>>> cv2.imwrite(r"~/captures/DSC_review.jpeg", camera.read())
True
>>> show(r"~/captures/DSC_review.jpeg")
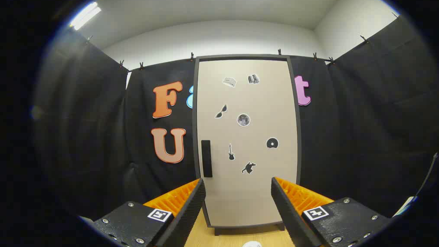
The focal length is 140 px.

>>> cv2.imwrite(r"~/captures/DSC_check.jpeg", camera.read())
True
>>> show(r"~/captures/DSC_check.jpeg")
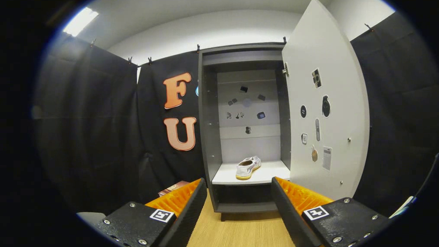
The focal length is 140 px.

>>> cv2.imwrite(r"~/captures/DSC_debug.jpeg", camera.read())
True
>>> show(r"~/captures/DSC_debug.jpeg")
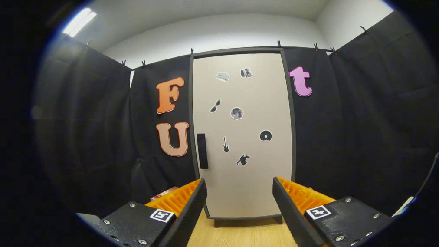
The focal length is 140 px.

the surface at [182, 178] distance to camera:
1.080 meters
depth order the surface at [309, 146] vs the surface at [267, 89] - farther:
the surface at [309, 146]
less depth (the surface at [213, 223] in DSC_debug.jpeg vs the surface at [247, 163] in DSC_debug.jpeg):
the surface at [247, 163] in DSC_debug.jpeg
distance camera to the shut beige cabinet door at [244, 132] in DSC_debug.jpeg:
0.481 meters
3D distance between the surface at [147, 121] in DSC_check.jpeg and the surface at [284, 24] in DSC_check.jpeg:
1.620 meters
